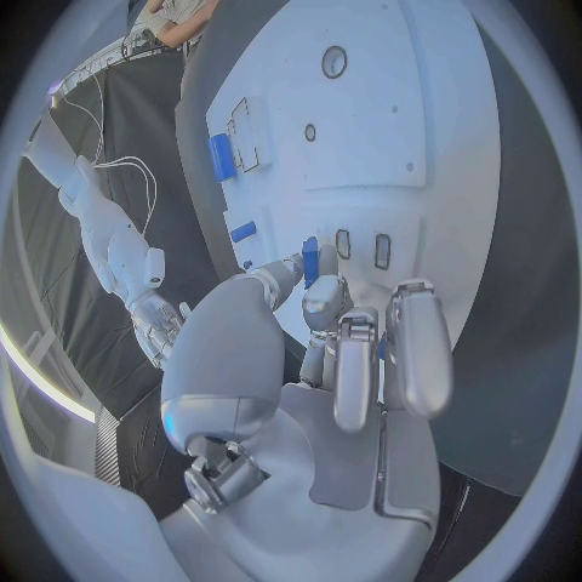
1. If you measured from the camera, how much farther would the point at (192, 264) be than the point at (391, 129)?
It's 95.6 centimeters deeper.
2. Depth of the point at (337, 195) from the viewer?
It's roughly 13.1 centimeters from the lens.
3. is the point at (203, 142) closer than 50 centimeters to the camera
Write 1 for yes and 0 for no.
1
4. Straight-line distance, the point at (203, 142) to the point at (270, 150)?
27.9 centimeters or so.
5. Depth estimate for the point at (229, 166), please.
Maybe 22.0 centimeters.
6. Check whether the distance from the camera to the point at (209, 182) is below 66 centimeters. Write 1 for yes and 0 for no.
1
